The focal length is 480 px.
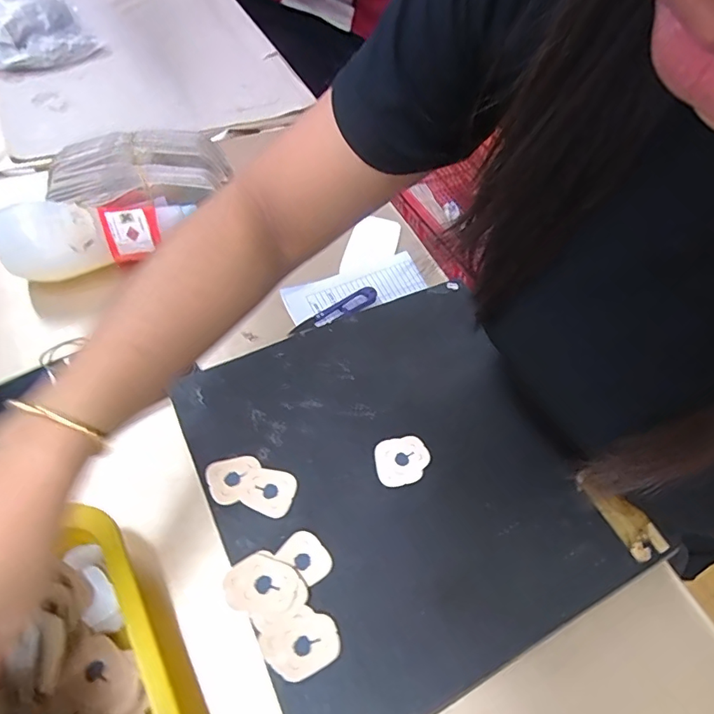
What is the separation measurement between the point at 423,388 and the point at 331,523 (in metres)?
0.14

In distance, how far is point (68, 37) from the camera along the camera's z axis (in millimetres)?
709

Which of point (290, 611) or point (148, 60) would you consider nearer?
point (290, 611)

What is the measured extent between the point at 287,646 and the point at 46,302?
39.6 centimetres

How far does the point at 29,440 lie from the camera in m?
0.24

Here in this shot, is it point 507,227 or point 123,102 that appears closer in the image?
point 507,227

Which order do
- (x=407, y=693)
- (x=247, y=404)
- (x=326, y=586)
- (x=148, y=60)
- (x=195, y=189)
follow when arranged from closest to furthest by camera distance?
1. (x=407, y=693)
2. (x=326, y=586)
3. (x=247, y=404)
4. (x=195, y=189)
5. (x=148, y=60)

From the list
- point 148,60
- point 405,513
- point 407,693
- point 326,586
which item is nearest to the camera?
point 407,693

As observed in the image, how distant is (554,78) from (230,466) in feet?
1.02

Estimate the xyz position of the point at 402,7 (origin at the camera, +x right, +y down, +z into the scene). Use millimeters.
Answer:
(23, -171, 245)

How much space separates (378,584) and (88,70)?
2.538 ft

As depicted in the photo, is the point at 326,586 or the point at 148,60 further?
the point at 148,60

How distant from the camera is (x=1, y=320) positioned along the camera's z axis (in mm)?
461

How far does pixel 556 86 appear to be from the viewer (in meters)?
0.18

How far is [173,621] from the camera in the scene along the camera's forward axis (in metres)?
0.33

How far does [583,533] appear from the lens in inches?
13.62

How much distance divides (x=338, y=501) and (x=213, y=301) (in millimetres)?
166

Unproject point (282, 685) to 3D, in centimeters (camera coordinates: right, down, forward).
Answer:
(-4.5, 20.0, 28.3)

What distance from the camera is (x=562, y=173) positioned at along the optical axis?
0.20 metres

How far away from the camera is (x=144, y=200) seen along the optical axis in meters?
0.50

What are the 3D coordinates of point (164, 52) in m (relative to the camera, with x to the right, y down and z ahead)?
(-0.287, -0.454, 0.758)

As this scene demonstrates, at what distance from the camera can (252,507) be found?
0.35 meters

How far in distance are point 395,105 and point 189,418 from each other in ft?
0.88
